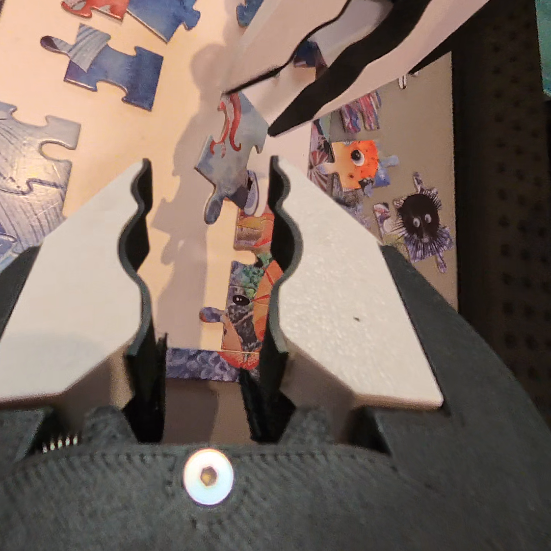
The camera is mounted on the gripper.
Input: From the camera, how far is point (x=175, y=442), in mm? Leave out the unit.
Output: 208
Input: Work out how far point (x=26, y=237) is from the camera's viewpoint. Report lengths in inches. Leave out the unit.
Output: 6.5
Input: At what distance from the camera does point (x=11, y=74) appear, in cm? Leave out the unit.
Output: 15.7
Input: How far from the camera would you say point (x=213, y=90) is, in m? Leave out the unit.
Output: 0.216
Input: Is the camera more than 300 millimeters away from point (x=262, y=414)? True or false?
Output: false
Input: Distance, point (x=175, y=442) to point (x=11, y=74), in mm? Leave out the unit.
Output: 197
